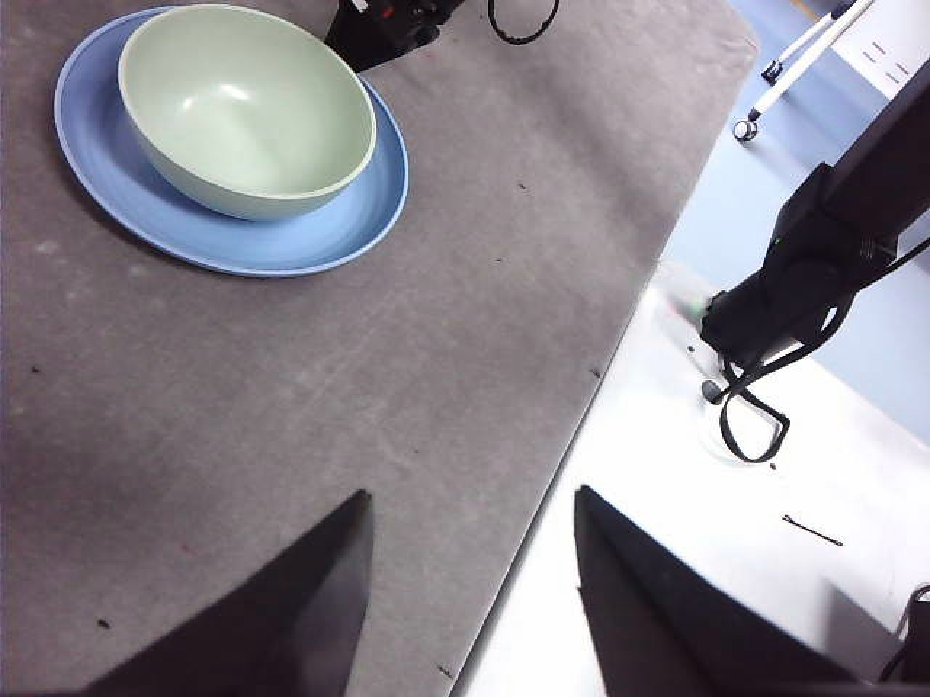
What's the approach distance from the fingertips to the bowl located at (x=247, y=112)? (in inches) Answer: Roughly 13.9 in.
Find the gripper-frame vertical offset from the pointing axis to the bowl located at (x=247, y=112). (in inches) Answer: 2.5 in up.
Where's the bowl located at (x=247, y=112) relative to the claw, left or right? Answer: Left.
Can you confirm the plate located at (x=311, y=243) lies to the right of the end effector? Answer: No.
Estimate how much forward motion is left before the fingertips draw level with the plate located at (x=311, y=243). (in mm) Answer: Roughly 298 mm.
